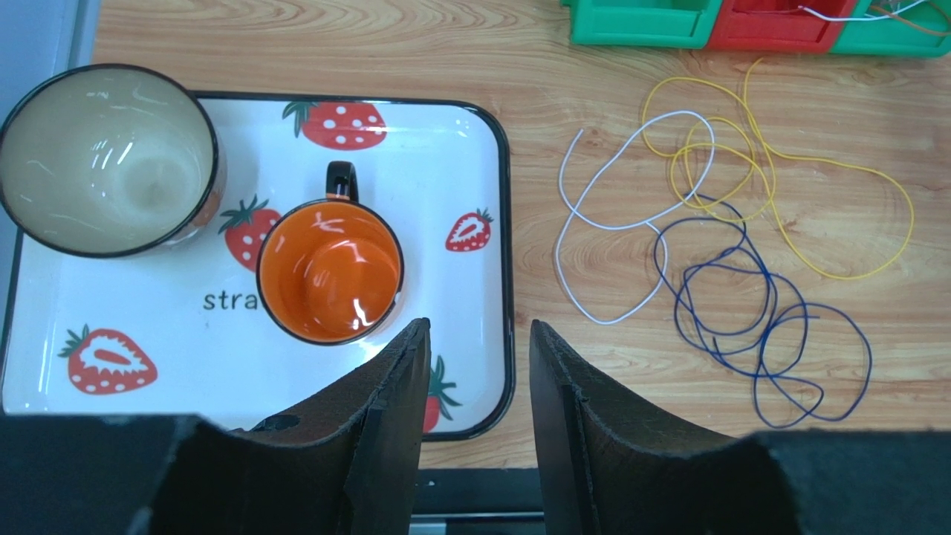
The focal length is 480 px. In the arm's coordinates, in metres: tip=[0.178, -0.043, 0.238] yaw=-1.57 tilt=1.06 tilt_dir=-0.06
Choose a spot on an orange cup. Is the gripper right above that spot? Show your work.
Orange cup: at (330, 271)
Going straight down, the gripper lands at: (447, 350)
Offset right in the image ≈ -0.090 m
Offset up in the image ≈ 0.058 m
Image right, in the arm's axes = (cos(yaw), sin(yaw)) = (cos(-1.57), sin(-1.57)) = (0.001, -1.000)
Image up, in the arm's axes = (-sin(yaw), cos(yaw)) = (1.000, 0.001)
Move = offset right × image right + offset up × image up = -0.090 × (0.001, -1.000) + 0.058 × (1.000, 0.001) = (0.058, 0.090) m
New position = tip + move = (0.178, -0.043) + (0.058, 0.090) = (0.236, 0.047) m
Length of the move = √(0.058² + 0.090²) = 0.107 m
Lined up (within 0.02 m)? 0.107 ≥ 0.02, so no
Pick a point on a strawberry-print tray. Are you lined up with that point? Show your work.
Strawberry-print tray: at (481, 168)
Going straight down, the gripper lands at: (447, 350)
Offset right in the image ≈ 0.024 m
Offset up in the image ≈ 0.149 m
Image right, in the arm's axes = (cos(yaw), sin(yaw)) = (cos(-1.57), sin(-1.57)) = (0.001, -1.000)
Image up, in the arm's axes = (-sin(yaw), cos(yaw)) = (1.000, 0.001)
Move = offset right × image right + offset up × image up = 0.024 × (0.001, -1.000) + 0.149 × (1.000, 0.001) = (0.149, -0.024) m
New position = tip + move = (0.178, -0.043) + (0.149, -0.024) = (0.327, -0.067) m
Length of the move = √(0.149² + (-0.024)²) = 0.151 m
Lined up (within 0.02 m)? 0.151 ≥ 0.02, so no
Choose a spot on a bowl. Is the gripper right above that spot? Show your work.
Bowl: at (106, 159)
Going straight down, the gripper lands at: (447, 350)
Offset right in the image ≈ -0.245 m
Offset up in the image ≈ 0.129 m
Image right, in the arm's axes = (cos(yaw), sin(yaw)) = (cos(-1.57), sin(-1.57)) = (0.001, -1.000)
Image up, in the arm's axes = (-sin(yaw), cos(yaw)) = (1.000, 0.001)
Move = offset right × image right + offset up × image up = -0.245 × (0.001, -1.000) + 0.129 × (1.000, 0.001) = (0.129, 0.245) m
New position = tip + move = (0.178, -0.043) + (0.129, 0.245) = (0.307, 0.202) m
Length of the move = √(0.129² + 0.245²) = 0.277 m
Lined up (within 0.02 m)? 0.277 ≥ 0.02, so no
